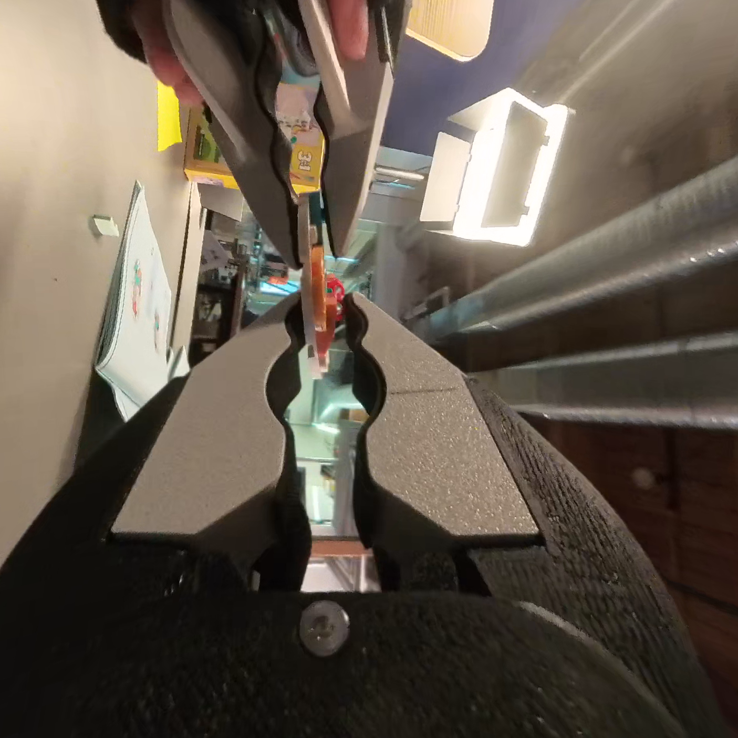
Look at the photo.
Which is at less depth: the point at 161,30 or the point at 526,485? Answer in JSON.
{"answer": "point at 526,485"}
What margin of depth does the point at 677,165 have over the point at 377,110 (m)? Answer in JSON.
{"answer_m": 2.634}
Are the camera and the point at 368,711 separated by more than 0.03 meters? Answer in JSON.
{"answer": true}
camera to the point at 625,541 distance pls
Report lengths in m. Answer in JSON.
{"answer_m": 0.070}
